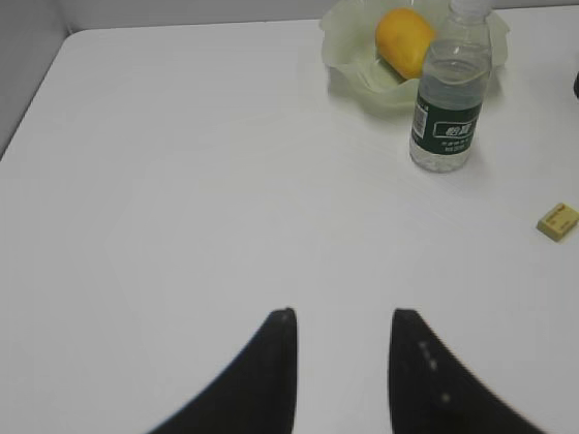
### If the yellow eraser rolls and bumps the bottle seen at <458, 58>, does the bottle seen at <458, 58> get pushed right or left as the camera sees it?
left

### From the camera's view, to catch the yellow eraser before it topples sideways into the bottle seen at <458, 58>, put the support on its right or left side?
left

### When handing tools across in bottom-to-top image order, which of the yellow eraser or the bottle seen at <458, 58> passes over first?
the yellow eraser

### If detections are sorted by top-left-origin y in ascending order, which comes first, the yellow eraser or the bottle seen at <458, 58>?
the bottle

